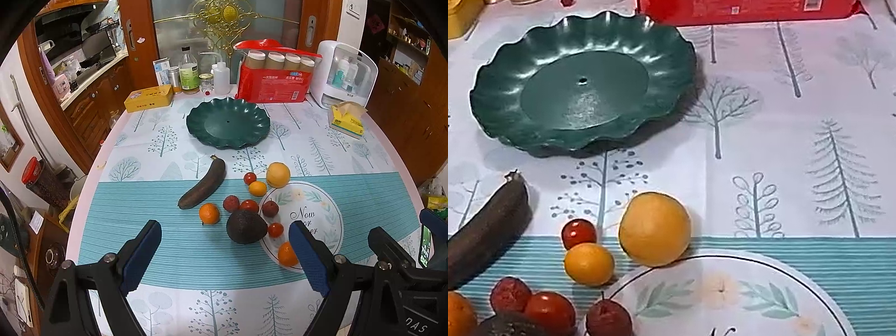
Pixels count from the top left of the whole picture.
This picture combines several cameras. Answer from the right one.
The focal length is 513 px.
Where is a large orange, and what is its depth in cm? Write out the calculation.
Location: (656, 227)
Edge pixels: (618, 229), (692, 229)
Size in the image = 692 − 618 = 74 px
Physical size ≈ 5.2 cm
Distance = focal length × physical size / size in the image = 513 × 5.2 / 74 = 36.0 cm
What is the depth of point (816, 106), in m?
0.501
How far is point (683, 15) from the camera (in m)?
0.576
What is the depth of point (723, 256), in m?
0.384
